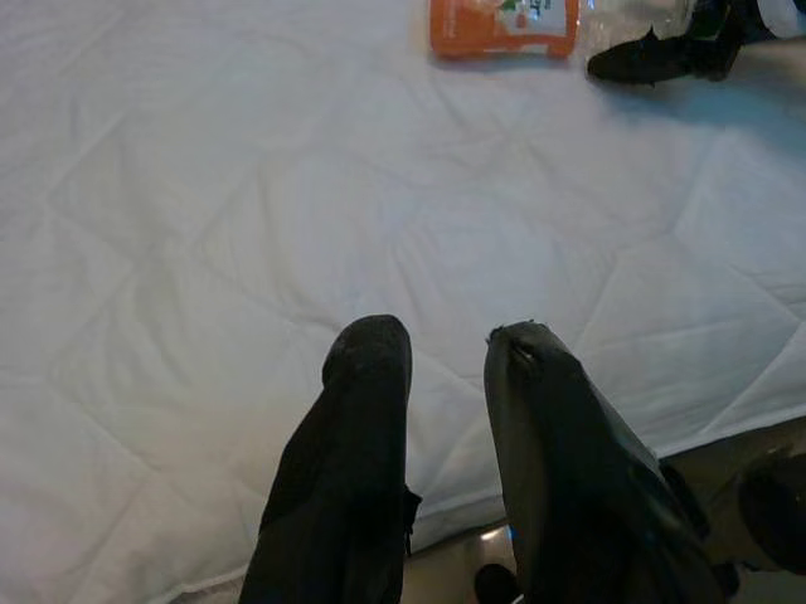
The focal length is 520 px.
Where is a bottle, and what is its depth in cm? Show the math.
Position in the image: (501, 24)
Endpoints: (431, 29), (684, 29)
Size in the image = 684 − 431 = 253 px
Real size ≈ 16.6 cm
Distance = focal length × real size / size in the image = 520 × 16.6 / 253 = 34.1 cm
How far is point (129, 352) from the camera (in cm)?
30.5
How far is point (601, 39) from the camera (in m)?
0.353
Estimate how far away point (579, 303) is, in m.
0.302
